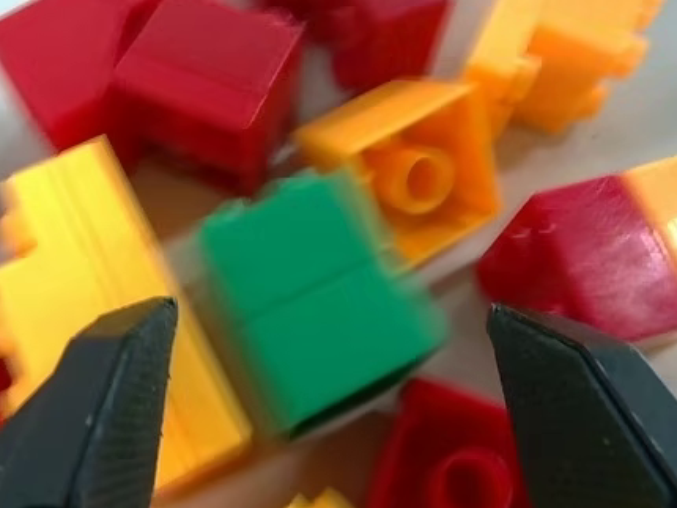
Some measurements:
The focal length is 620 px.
* **the spot at 501,467 distance to camera:** 10 cm
* **the spot at 589,120 depth (from camera):** 15 cm
* **farthest of the spot at 553,148 and the spot at 139,74:** The spot at 553,148
* **estimated depth of the spot at 87,469:** 6 cm
* **the spot at 617,277 range from camera:** 11 cm
* **depth to the spot at 367,368:** 10 cm
